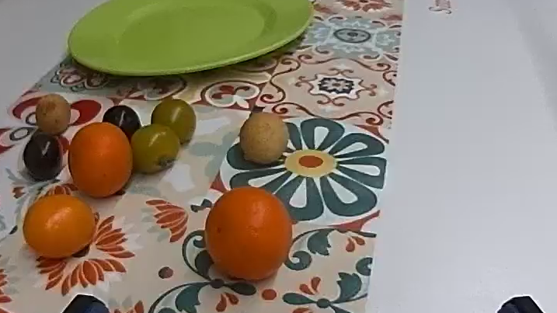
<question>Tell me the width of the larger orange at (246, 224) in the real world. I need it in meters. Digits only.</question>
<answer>0.036</answer>
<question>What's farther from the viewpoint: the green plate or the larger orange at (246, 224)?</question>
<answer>green plate</answer>
